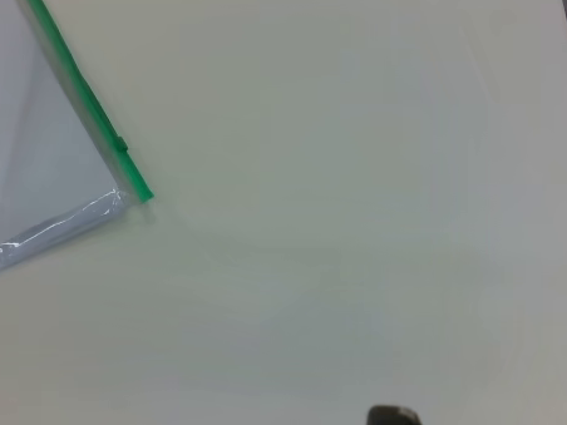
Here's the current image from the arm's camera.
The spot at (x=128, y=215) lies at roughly 545 mm from the camera.
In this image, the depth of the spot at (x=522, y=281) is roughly 550 mm.
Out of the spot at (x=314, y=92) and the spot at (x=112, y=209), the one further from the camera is the spot at (x=314, y=92).
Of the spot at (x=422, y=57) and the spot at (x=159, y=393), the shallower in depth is the spot at (x=159, y=393).
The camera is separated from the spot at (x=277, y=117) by 609 mm.
